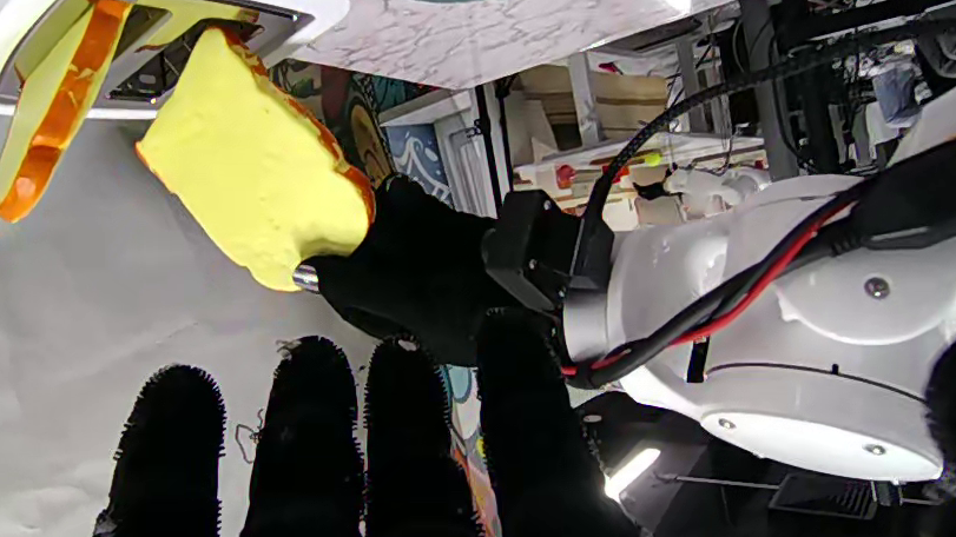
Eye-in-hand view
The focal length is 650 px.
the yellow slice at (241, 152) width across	12.0 cm
